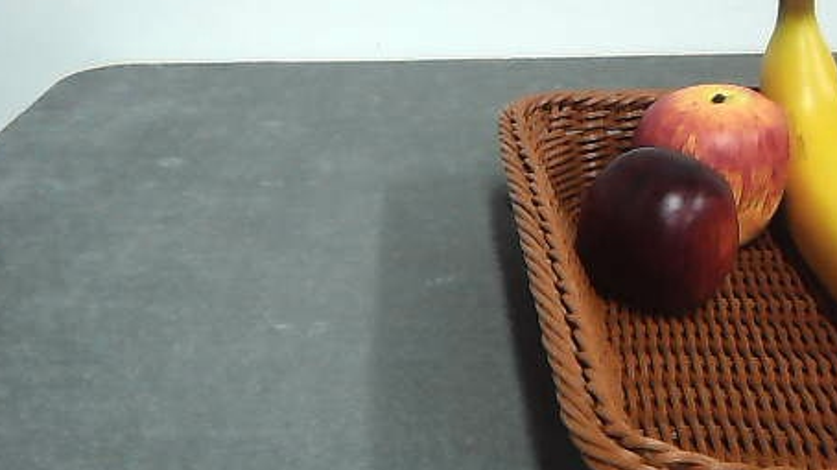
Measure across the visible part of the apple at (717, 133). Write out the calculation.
Real size ~ 6.6 cm
Opposite edges: (673, 91), (782, 196)
Size in the image = sqrt((782 - 673)**2 + (196 - 91)**2) = 151 px
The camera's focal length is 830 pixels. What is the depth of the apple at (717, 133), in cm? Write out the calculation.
Distance from the camera = focal length * real size / size in the image = 830 * 6.6 / 151 = 36.3 cm
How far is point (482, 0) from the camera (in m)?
0.667
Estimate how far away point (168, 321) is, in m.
0.374
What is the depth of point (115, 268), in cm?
41.5
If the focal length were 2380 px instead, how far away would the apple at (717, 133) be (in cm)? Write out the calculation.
Distance from the camera = focal length * real size / size in the image = 2380 * 6.6 / 151 = 104.0 cm
